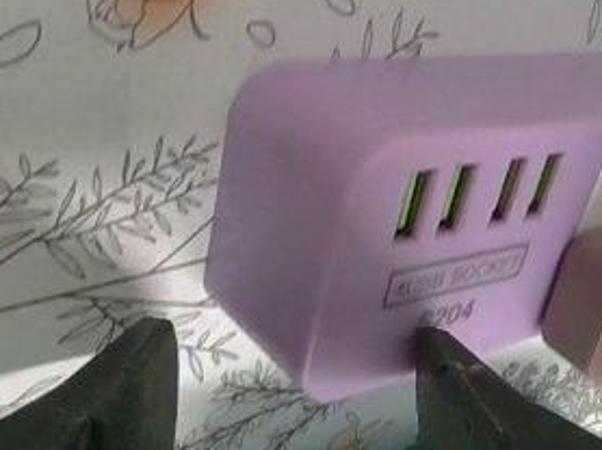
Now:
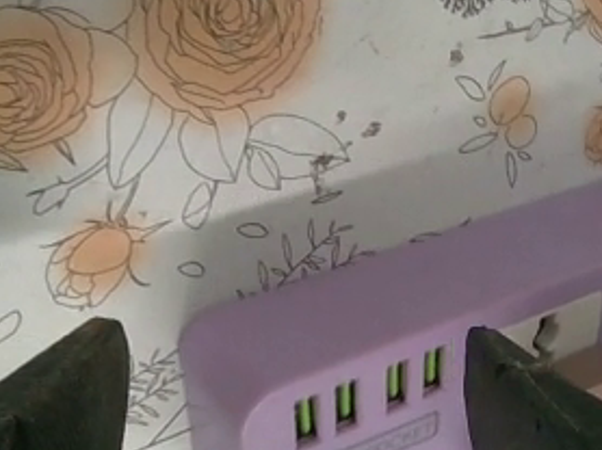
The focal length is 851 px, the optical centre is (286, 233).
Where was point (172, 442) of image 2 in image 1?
[180, 273]
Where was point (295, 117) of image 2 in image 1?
out of view
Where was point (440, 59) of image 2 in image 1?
out of view
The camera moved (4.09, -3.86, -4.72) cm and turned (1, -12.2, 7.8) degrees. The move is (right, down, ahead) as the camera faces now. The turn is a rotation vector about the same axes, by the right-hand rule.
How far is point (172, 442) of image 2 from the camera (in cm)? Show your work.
In image 1: (180, 273)
Lens distortion: small
Corrected for the turn = (180, 273) rotated by (-1, 12.2, -7.8) degrees = (369, 289)
Disparity in x = 369 - 172 = 197 px
Pixels from centre = 369 - 286 = 83 px
Depth = (focal length * move right - pixels from centre * move ahead) / disparity = (851 * 4.09 - 83 * (-4.72)) / 197 = (3480.59 - (-391.76)) / 197 = 3872.35 / 197 = 19.7 cm
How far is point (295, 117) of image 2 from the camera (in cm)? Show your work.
In image 1: out of view, so can't triangulate
Estimated depth: about 17.9 cm
